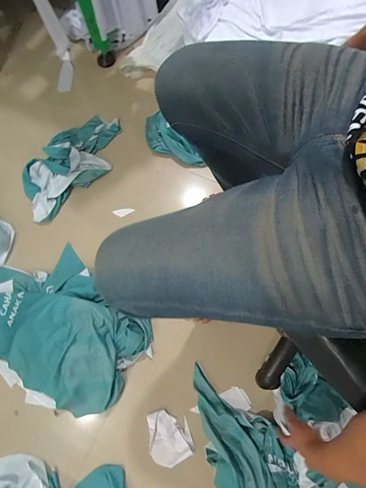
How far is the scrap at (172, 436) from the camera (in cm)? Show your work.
Edges: (165, 410), (165, 467)
Actual size ~ 15.7 cm
Size in pixels = 467 - 410 = 57 px
Focal length ~ 280 px
Depth = focal length * actual size / size in pixels = 280 * 15.7 / 57 = 77.1 cm
